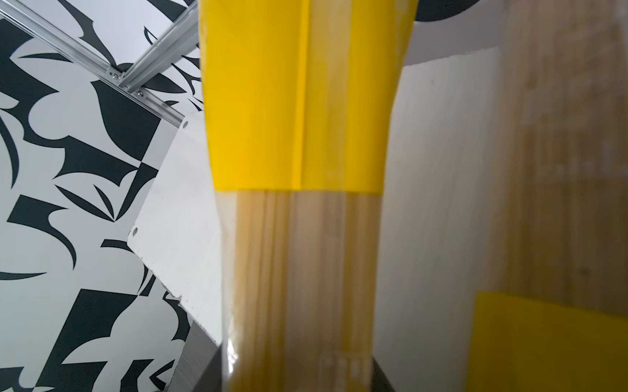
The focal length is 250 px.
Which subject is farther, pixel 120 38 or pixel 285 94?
pixel 120 38

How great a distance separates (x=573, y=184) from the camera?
0.251ft

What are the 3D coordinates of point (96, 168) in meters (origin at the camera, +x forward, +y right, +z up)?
(0.557, -0.535, 0.063)

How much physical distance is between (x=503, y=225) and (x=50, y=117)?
0.772 meters

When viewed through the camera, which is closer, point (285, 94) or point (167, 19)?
point (285, 94)

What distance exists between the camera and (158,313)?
701 mm

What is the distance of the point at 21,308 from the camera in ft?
1.550

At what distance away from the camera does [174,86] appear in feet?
1.788

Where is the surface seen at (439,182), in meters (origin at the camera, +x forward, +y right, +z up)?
(0.122, 0.059, 0.006)

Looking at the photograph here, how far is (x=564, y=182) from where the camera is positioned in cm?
7.8

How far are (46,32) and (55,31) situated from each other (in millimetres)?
17

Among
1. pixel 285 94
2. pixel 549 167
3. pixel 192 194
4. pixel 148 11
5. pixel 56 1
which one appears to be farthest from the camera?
pixel 56 1

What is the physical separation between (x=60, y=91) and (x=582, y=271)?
79.7cm

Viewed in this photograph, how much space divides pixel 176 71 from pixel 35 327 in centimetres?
61.9

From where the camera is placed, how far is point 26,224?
47.0 cm

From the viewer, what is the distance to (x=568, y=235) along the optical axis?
73 mm

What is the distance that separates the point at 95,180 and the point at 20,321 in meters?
0.317

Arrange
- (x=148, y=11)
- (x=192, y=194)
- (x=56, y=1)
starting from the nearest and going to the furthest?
(x=192, y=194) → (x=148, y=11) → (x=56, y=1)

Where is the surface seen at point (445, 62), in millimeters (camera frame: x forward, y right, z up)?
(143, 72, 70)

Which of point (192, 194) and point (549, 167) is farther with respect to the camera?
point (192, 194)

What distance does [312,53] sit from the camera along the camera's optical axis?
5.7 centimetres

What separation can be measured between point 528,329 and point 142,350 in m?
0.910

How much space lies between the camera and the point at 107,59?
0.516 metres
